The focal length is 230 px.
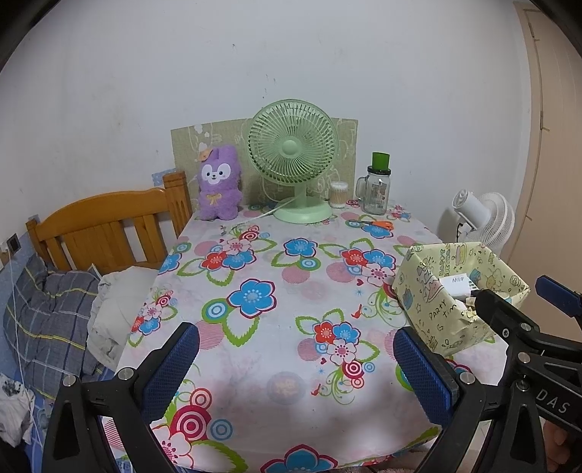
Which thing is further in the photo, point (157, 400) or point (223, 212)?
point (223, 212)

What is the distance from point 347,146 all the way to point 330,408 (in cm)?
72.1

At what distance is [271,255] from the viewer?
1.639 feet

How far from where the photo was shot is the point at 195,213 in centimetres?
73.2

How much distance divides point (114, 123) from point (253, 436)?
91.4 centimetres

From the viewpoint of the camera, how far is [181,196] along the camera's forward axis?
68.4 centimetres

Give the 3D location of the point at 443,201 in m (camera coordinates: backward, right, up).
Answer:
(-0.843, 0.651, 0.166)

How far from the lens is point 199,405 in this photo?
0.695 feet

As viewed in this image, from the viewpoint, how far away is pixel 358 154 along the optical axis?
2.406 ft

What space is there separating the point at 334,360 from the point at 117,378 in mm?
274

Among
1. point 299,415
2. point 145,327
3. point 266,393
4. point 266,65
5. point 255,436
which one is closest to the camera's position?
point 255,436

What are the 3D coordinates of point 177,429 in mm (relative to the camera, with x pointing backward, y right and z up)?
(-177, -136, -219)

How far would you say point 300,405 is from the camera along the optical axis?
219 mm

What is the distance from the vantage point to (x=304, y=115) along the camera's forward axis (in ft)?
1.539

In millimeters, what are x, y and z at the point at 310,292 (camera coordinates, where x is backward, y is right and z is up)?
(-395, 33, -96)

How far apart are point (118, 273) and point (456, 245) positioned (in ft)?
2.773

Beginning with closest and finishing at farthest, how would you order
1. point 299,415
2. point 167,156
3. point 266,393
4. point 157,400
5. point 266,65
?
point 157,400
point 299,415
point 266,393
point 266,65
point 167,156

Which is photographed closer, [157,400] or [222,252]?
[157,400]

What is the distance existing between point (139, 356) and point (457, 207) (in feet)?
3.319

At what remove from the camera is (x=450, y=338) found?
22.0 cm

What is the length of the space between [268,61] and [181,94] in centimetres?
28.0

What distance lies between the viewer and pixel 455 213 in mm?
878

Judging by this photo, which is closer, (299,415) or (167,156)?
(299,415)
